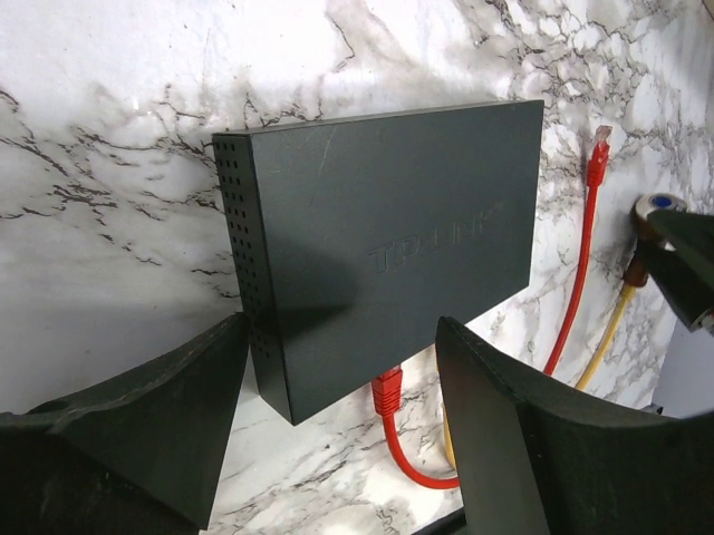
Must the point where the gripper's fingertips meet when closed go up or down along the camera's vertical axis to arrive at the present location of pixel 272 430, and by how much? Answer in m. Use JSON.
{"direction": "down", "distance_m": 0.047}

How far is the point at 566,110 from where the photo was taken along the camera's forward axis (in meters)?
0.28

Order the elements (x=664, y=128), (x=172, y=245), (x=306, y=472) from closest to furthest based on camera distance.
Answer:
(x=172, y=245), (x=306, y=472), (x=664, y=128)

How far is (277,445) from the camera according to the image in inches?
7.24

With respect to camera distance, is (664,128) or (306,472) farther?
(664,128)

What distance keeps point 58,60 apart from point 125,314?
0.227ft

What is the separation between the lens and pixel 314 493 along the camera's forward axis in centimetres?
20.7

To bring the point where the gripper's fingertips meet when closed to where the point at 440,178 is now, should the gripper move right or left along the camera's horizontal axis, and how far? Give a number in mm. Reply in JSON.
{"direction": "right", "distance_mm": 38}

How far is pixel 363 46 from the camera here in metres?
0.16

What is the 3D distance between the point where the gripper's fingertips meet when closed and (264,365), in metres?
0.03

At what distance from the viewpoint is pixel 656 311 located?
0.56 metres

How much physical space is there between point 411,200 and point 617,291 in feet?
1.19

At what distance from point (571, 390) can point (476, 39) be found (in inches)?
7.06

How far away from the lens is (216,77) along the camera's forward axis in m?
0.13

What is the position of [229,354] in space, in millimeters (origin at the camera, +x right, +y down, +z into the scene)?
(-38, 24, 127)

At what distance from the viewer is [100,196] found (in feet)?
0.39

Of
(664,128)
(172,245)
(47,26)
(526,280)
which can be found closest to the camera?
(47,26)

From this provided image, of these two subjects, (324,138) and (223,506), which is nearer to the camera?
(324,138)

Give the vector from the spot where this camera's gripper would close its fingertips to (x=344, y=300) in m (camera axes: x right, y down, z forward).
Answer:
(0.001, -0.009, 0.004)

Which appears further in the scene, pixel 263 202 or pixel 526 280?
pixel 526 280

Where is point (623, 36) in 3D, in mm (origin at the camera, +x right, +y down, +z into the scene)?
(186, -167, 305)

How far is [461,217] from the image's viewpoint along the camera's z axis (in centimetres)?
18.7

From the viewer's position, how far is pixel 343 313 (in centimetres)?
15.5

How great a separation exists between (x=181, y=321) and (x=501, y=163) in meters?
0.15

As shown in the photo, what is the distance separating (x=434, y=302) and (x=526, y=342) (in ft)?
0.54

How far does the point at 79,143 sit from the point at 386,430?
169 millimetres

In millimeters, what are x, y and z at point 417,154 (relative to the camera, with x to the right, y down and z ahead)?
(21, -44, 160)
